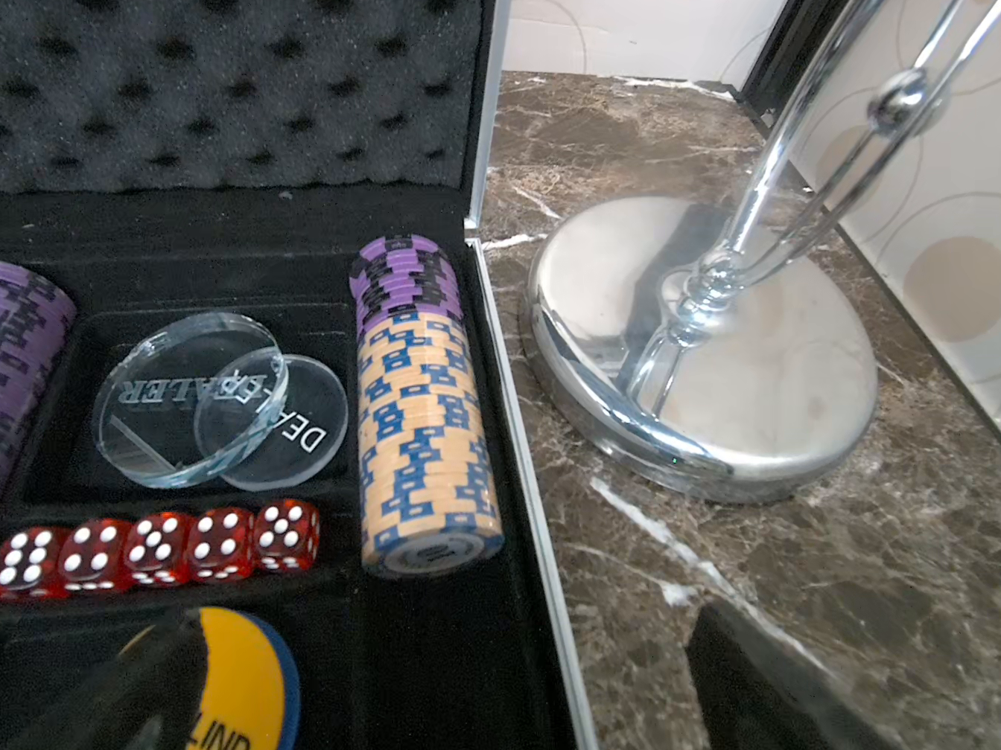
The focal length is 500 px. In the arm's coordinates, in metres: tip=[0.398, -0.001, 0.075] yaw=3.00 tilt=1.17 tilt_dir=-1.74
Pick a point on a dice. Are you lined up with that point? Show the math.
Dice: pixel (289, 523)
Spot straight below the gripper: (435, 683)
Error right in the picture ≈ -0.045 m
Error up in the picture ≈ 0.035 m
Picture right, in the arm's axes = (cos(yaw), sin(yaw)) = (cos(3.00), sin(3.00)) = (-0.990, 0.141)
Picture up, in the arm's axes = (-sin(yaw), cos(yaw)) = (-0.141, -0.990)
Move = error right · picture right + error up · picture up = -0.045 · (-0.990, 0.141) + 0.035 · (-0.141, -0.990) = (0.040, -0.041) m
Goal = tip + move = (0.398, -0.001) + (0.040, -0.041) = (0.438, -0.042) m
Distance to move = √(0.040² + (-0.041)²) = 0.057 m
Lined up (within 0.02 m)? 0.057 ≥ 0.02, so no
